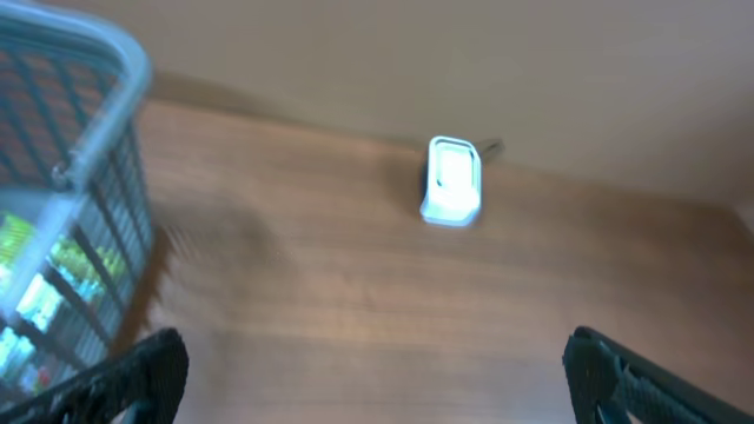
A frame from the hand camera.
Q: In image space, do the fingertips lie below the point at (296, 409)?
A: no
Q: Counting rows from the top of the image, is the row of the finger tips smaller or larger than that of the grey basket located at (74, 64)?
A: larger
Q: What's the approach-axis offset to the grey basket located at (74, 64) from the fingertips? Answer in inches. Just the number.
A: 11.8
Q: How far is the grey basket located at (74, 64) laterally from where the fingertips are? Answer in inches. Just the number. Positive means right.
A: -10.9
